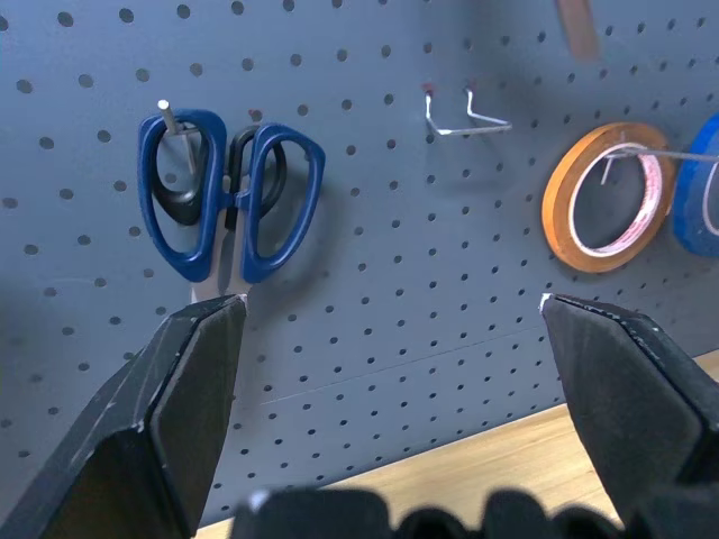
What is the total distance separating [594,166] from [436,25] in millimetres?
148

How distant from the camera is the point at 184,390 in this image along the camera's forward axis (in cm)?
7.1

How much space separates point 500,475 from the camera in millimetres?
338

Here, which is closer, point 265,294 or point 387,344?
point 265,294

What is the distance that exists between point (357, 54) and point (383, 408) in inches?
9.47

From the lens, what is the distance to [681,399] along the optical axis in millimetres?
64

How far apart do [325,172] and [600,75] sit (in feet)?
0.611

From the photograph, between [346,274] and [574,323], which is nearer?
[574,323]

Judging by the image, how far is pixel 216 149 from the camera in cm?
19.2

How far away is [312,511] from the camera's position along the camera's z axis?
0.148 feet

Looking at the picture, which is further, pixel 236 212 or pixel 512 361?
pixel 512 361

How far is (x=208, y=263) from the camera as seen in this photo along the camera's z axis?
211 millimetres

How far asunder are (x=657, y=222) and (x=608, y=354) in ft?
1.003

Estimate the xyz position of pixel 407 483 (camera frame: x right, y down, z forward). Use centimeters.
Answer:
(3.6, 16.2, 33.9)

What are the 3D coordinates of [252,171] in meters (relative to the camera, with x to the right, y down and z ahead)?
(-0.049, -0.046, 0.201)

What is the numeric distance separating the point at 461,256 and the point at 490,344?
85 millimetres

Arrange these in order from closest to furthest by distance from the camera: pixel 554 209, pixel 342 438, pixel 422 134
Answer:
1. pixel 422 134
2. pixel 554 209
3. pixel 342 438

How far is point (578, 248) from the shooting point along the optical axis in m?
0.308

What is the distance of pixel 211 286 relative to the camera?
0.217m

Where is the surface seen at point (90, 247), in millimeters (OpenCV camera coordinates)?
(-139, -13, 226)

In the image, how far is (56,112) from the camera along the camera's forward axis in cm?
20.0

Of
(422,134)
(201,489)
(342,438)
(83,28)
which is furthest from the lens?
(342,438)

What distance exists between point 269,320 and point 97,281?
0.096 m
